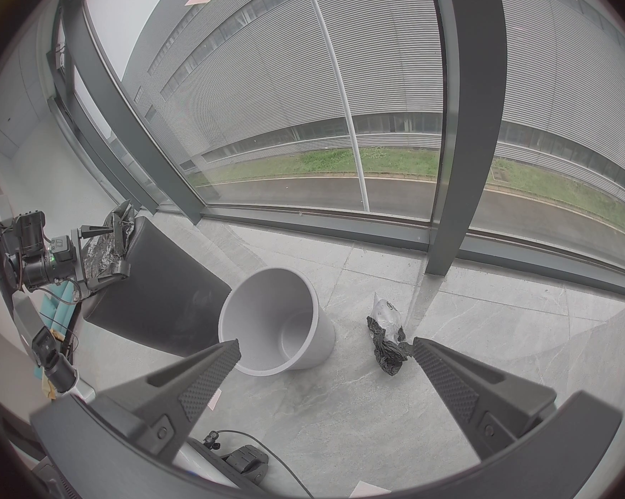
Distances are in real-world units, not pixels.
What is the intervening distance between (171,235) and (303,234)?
48.74 inches

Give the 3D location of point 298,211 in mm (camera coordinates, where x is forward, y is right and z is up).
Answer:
(786, -59, 160)

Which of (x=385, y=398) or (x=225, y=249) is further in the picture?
(x=225, y=249)

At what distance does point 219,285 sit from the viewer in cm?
57.2

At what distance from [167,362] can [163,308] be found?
0.547m

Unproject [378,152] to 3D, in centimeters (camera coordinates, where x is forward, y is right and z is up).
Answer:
(42.7, 16.6, 25.1)

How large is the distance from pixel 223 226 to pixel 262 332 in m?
0.787

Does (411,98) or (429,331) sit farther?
(429,331)

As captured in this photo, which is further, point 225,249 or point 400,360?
point 225,249

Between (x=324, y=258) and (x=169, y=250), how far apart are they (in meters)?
0.479

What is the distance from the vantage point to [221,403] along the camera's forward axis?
464 mm

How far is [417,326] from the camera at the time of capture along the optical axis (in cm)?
41.8

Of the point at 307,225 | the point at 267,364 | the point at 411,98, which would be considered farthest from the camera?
the point at 307,225

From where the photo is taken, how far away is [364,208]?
620mm

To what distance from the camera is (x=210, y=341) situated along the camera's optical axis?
0.506 metres

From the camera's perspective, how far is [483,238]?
42.4cm

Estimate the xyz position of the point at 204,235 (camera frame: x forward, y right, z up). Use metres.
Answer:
(1.084, -0.686, 0.088)

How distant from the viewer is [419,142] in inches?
13.86

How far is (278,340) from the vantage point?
0.522 metres

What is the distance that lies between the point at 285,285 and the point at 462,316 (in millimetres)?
469

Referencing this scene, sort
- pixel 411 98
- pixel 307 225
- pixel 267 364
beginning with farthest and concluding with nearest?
pixel 307 225 > pixel 267 364 > pixel 411 98

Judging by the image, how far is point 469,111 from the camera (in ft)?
0.538

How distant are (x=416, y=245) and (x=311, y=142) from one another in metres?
0.445
